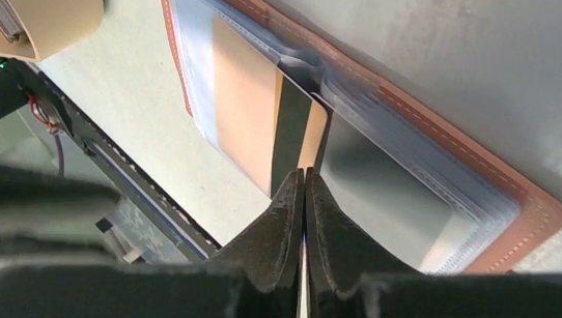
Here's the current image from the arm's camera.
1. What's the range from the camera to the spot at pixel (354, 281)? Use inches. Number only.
2.7
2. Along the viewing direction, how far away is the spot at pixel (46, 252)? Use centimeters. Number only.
13.5
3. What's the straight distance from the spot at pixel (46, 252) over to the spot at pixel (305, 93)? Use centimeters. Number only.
8.9
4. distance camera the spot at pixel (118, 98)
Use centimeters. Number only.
34.0
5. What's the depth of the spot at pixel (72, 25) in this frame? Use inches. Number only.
8.8
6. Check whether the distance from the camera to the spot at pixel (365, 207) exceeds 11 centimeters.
Yep
